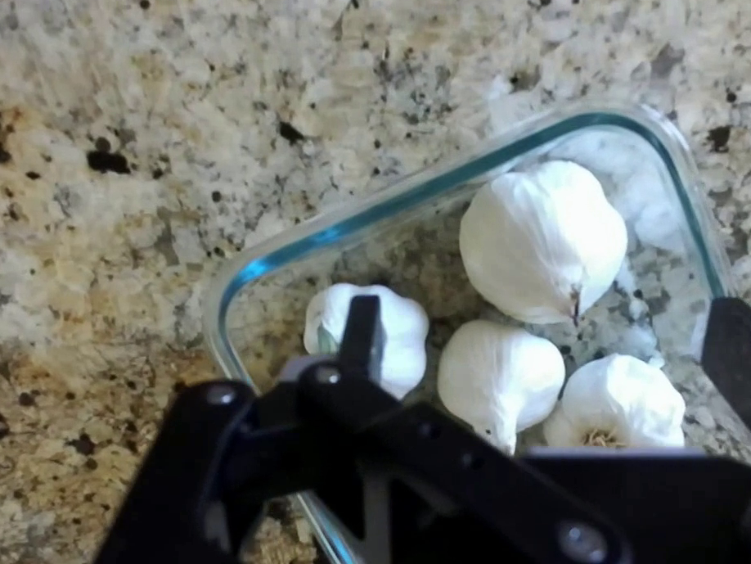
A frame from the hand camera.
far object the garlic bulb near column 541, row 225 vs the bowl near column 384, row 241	bowl
